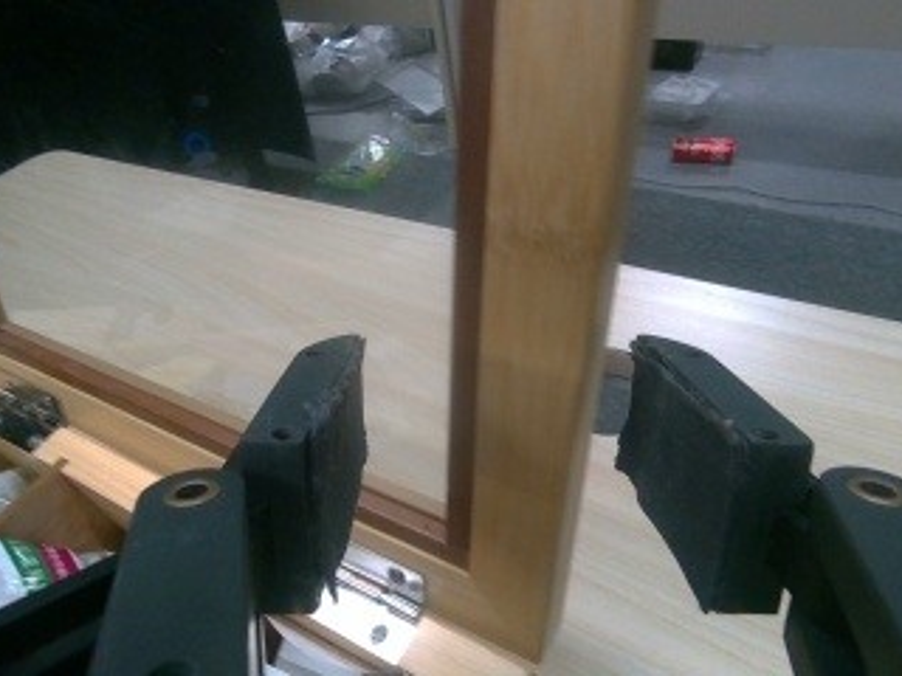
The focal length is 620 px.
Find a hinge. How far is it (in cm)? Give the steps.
Pixel: (21, 415)
Endpoints: (0, 437), (46, 391)
Size in pixels = sqrt((46 - 0)**2 + (437 - 391)**2) = 65 px
Physical size ~ 2.2 cm
Distance from the camera = focal length * physical size / size in pixels = 620 * 2.2 / 65 = 21.0 cm
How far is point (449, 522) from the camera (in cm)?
12.6
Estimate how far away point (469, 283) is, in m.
0.10
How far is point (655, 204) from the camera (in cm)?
143.3
